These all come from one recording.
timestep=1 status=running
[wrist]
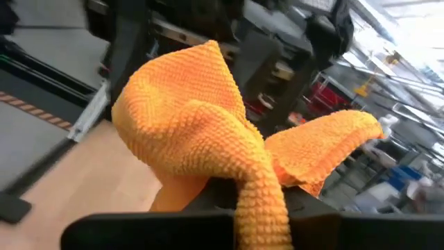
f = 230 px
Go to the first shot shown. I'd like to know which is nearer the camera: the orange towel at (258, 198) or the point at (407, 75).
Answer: orange towel at (258, 198)
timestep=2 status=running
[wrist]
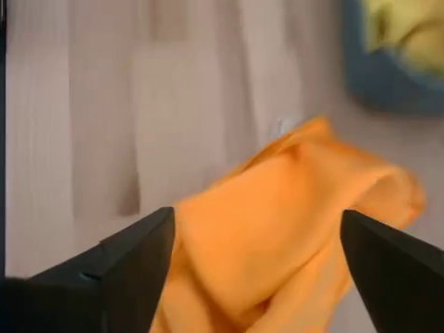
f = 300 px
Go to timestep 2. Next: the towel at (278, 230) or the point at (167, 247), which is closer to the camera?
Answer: point at (167, 247)
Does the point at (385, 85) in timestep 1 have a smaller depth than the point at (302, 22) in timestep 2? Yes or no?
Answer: no
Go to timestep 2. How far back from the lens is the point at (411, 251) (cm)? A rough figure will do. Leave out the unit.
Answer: 7
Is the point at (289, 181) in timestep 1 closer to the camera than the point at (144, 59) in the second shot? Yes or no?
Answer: yes
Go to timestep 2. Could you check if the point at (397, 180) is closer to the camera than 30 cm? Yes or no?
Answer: yes
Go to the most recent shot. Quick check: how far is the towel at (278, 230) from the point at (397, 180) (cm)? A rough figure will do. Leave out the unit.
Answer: 9
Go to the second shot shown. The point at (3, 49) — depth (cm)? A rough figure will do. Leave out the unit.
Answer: 24
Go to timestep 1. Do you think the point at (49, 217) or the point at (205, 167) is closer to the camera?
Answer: point at (205, 167)
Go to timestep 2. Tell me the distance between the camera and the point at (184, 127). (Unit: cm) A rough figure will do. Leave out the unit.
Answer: 24
